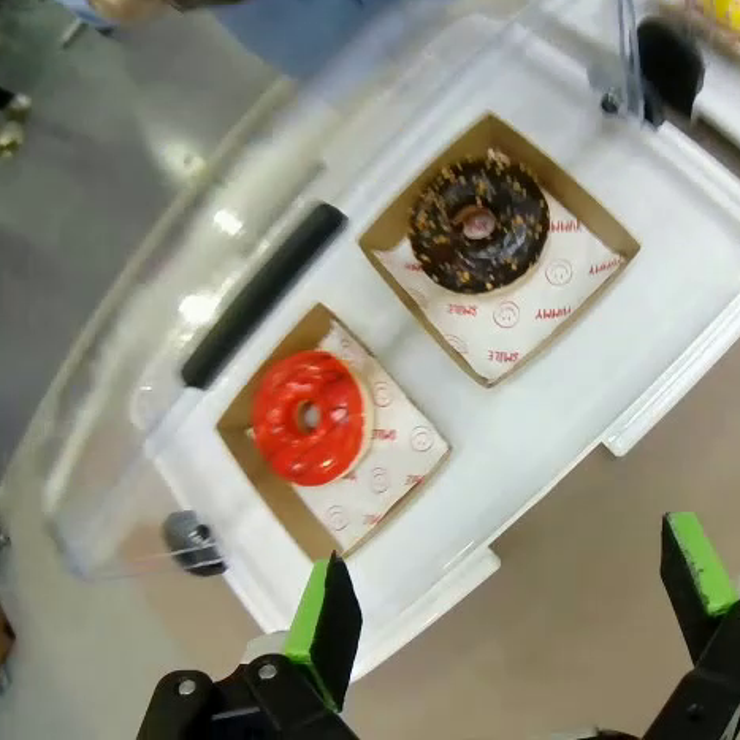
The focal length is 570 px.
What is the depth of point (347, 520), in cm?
38.9
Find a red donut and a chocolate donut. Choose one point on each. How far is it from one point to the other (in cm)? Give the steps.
Red donut: pixel (311, 403), depth ≈ 38.4 cm
Chocolate donut: pixel (479, 217), depth ≈ 35.7 cm
Offset across the image ≈ 16.5 cm
Depth offset = 38.4 - 35.7 = 2.7 cm
Straight-line distance = √(offset across the image² + depth offset²) = √(16.5² + 2.7²) = 16.7 cm
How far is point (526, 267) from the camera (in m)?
0.356
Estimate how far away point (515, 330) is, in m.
0.372
